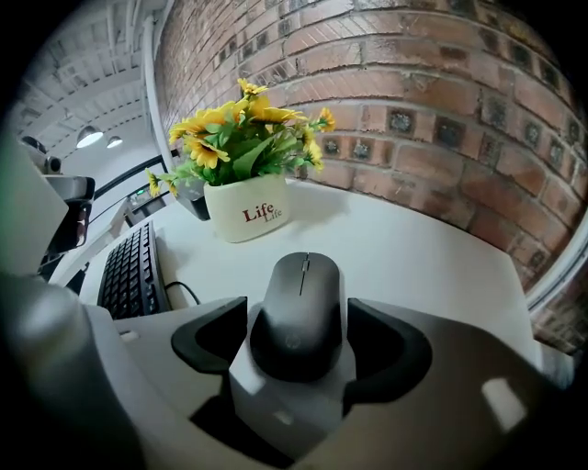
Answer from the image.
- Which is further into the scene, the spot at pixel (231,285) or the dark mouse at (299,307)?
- The spot at pixel (231,285)
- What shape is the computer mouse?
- The mouse is a rounded, elongated oval.
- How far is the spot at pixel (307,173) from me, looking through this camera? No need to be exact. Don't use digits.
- Thirty-three centimetres
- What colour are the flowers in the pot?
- Yellow
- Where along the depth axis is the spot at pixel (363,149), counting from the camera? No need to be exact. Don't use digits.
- Twenty-two centimetres
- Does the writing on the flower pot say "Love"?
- No, the writing on the pot says "Life".
